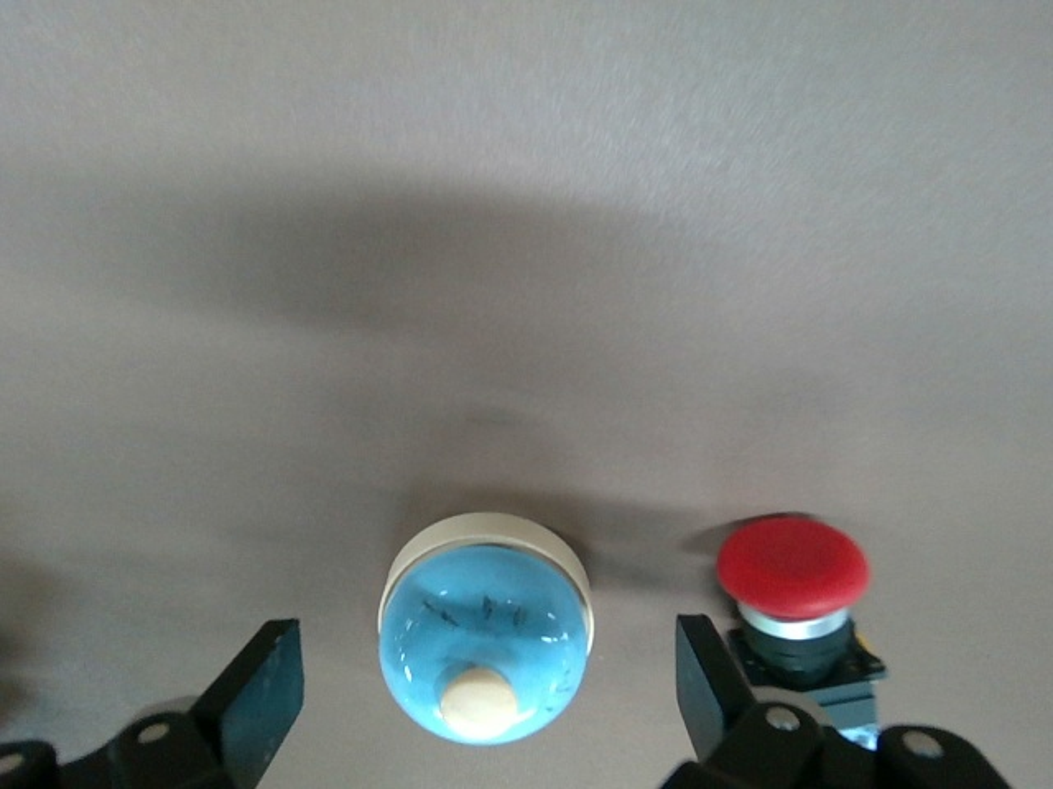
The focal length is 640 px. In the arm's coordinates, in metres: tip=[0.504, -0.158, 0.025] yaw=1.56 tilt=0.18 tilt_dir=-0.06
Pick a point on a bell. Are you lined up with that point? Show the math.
Bell: pixel (487, 648)
Spot straight below the gripper: (488, 628)
Offset right in the picture ≈ 0.000 m
Offset up in the picture ≈ -0.001 m
Picture right, in the arm's axes = (cos(yaw), sin(yaw)) = (cos(1.56), sin(1.56)) = (0.011, 1.000)
Picture up, in the arm's axes = (-sin(yaw), cos(yaw)) = (-1.000, 0.011)
Move = offset right * picture right + offset up * picture up = 0.000 * (0.011, 1.000) + (-0.001) * (-1.000, 0.011) = (0.001, 0.000) m
New position = tip + move = (0.504, -0.158) + (0.001, 0.000) = (0.505, -0.158) m
Length of the move = sqrt(0.001^2 + 0.000^2) = 0.001 m
Lined up (within 0.02 m)? 0.001 < 0.02, so yes
